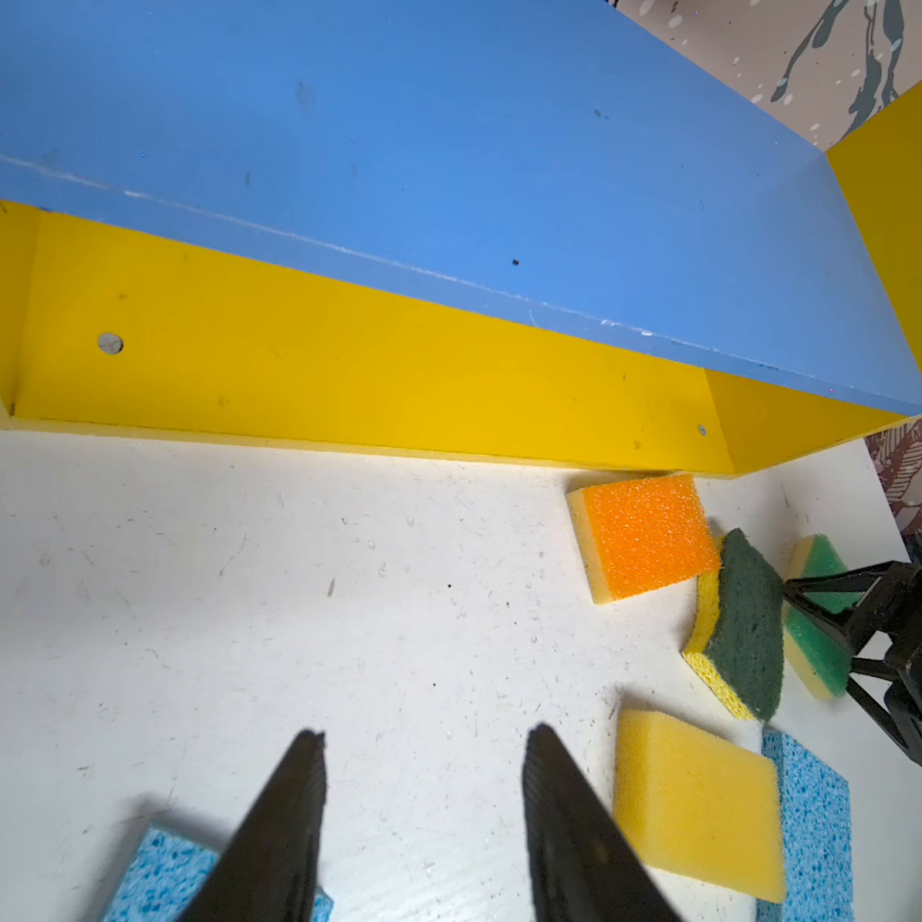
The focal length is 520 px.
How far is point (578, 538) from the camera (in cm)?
34.3
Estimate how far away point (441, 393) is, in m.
0.313
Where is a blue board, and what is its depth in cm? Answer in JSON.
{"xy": [474, 156], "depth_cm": 18.1}
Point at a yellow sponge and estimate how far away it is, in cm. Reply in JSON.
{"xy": [696, 805], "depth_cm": 28.9}
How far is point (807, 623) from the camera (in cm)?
40.3
